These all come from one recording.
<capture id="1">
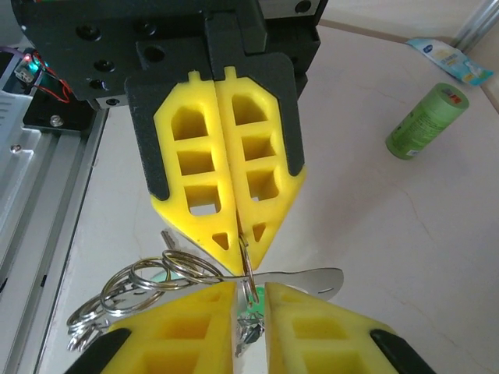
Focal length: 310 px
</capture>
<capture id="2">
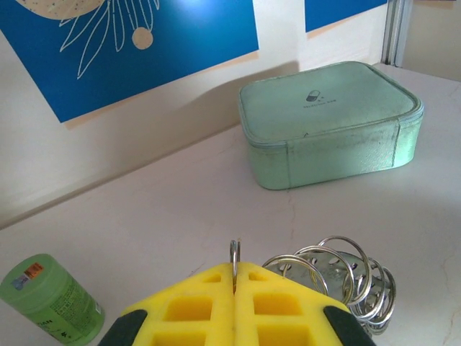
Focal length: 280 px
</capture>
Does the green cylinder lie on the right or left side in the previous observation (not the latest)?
Right
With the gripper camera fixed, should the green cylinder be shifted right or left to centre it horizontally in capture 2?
Right
